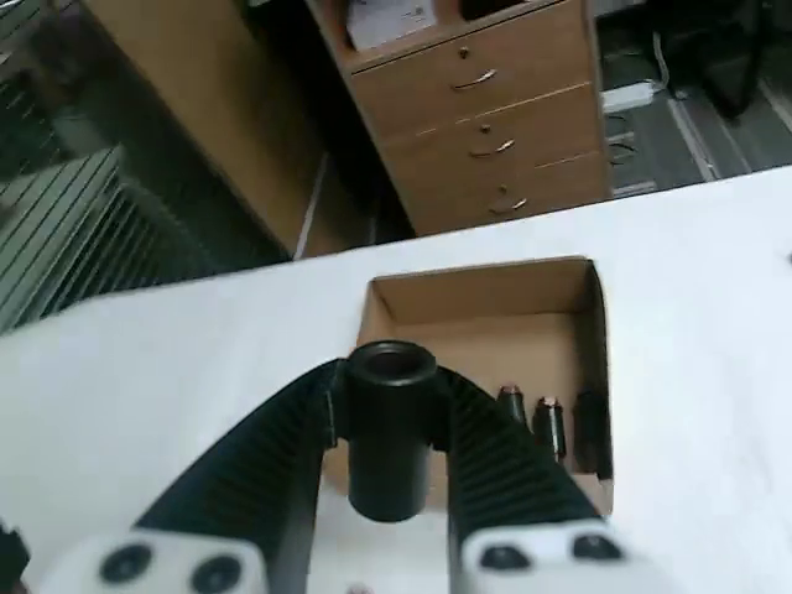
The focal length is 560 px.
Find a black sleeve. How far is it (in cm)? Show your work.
Location: (390, 432)
Opposite edges: (394, 340), (394, 521)
Apparent span = 521 - 340 = 181 px
Physical span ≈ 4.6 cm
Depth = focal length · physical span / apparent span = 560 · 4.6 / 181 = 14.2 cm
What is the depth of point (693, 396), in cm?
39.3
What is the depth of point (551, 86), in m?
1.294
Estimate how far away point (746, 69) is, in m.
1.536
